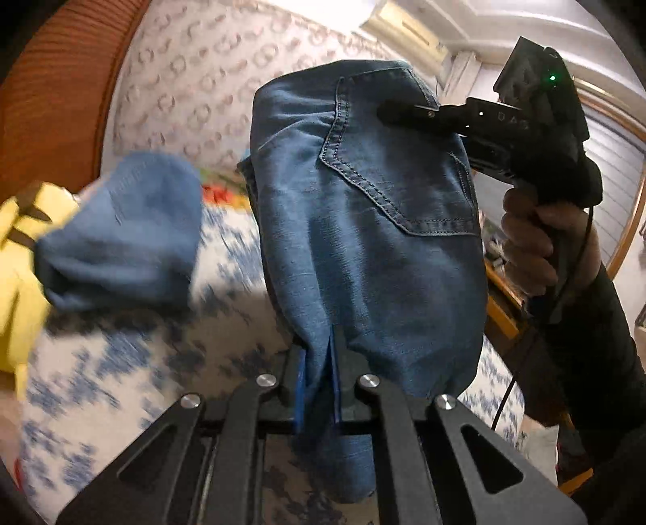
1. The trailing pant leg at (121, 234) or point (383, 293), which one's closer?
Point (383, 293).
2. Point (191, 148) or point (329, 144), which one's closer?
Point (329, 144).
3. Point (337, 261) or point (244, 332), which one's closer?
Point (337, 261).
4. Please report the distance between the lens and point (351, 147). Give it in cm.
14.0 centimetres.
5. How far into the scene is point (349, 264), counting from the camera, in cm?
12.5 centimetres.
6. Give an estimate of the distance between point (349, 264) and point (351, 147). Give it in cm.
7.5 centimetres.
